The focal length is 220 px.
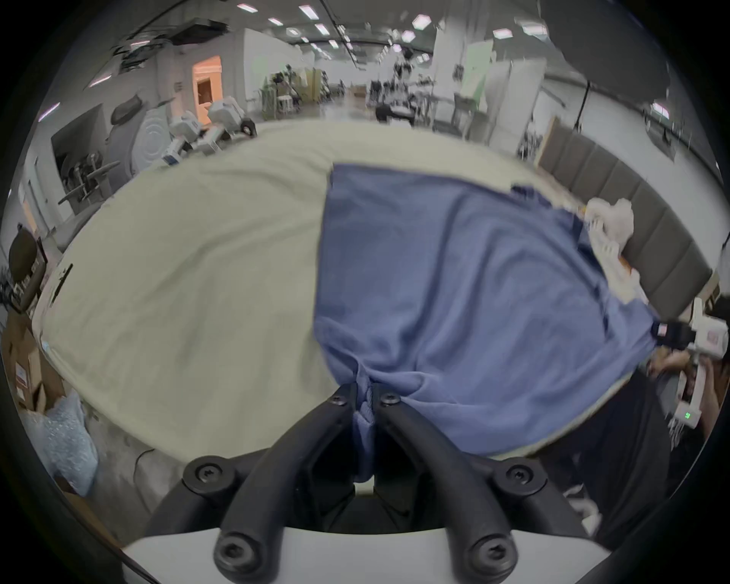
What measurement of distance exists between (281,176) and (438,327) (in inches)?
14.22

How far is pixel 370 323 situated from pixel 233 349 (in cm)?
11.7

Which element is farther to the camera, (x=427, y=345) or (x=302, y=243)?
(x=302, y=243)

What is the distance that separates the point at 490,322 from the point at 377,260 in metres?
0.13

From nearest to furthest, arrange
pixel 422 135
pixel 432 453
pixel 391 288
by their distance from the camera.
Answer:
pixel 432 453 < pixel 391 288 < pixel 422 135

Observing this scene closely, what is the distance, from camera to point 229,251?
21.5 centimetres

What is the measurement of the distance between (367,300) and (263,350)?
0.10 metres

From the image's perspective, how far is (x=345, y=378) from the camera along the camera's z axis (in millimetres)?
139

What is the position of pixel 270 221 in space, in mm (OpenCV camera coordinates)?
(-123, -92, 251)

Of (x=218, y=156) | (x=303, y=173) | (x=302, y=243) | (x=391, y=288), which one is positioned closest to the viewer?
(x=391, y=288)

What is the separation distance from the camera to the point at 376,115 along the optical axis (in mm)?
3002

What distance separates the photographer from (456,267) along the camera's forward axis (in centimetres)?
22.7

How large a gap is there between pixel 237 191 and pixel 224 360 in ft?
0.96

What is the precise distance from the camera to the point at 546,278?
0.24 meters

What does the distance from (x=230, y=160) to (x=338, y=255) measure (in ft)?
1.56

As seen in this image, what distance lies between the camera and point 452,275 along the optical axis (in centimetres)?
21.9

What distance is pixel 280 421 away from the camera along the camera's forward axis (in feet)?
0.42

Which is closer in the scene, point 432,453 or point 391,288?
point 432,453

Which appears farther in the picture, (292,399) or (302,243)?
(302,243)

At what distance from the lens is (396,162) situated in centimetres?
42.8

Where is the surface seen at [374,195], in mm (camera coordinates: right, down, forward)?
(14, -147, 304)

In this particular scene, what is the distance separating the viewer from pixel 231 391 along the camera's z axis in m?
0.13

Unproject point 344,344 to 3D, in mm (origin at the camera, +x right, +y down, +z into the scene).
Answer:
(-16, 39, 157)
